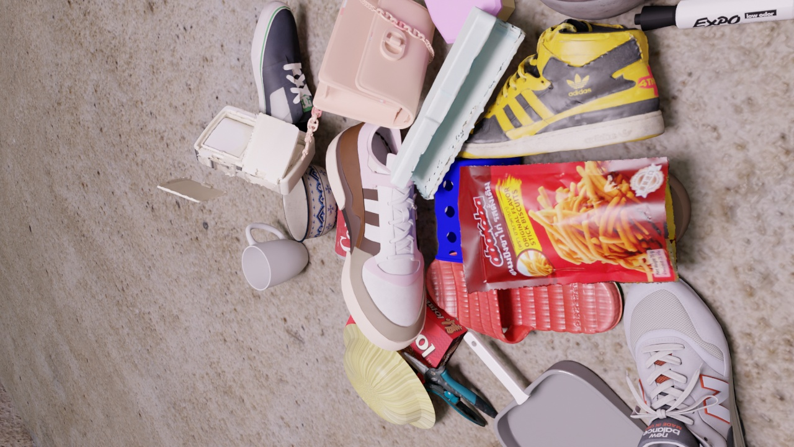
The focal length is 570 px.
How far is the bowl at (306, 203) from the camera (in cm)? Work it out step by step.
Edges: (306, 168), (324, 234)
Actual size across the view ≈ 10.0 cm
Apparent size = √((324 - 306)² + (234 - 168)²) = 68 px
Distance from the camera = focal length × actual size / apparent size = 570 × 10.0 / 68 = 83.8 cm
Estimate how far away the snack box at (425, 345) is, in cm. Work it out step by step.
Edges: (349, 317), (457, 347)
Actual size across the view ≈ 15.9 cm
Apparent size = √((457 - 349)² + (347 - 317)²) = 112 px
Distance from the camera = focal length × actual size / apparent size = 570 × 15.9 / 112 = 80.9 cm
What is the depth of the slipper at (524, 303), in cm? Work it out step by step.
Edges: (427, 291), (621, 315)
Actual size across the view ≈ 23.0 cm
Apparent size = √((621 - 427)² + (315 - 291)²) = 195 px
Distance from the camera = focal length × actual size / apparent size = 570 × 23.0 / 195 = 67.2 cm
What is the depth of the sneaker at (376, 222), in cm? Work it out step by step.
Edges: (363, 122), (391, 350)
Actual size across the view ≈ 28.3 cm
Apparent size = √((391 - 363)² + (350 - 122)²) = 230 px
Distance from the camera = focal length × actual size / apparent size = 570 × 28.3 / 230 = 70.1 cm
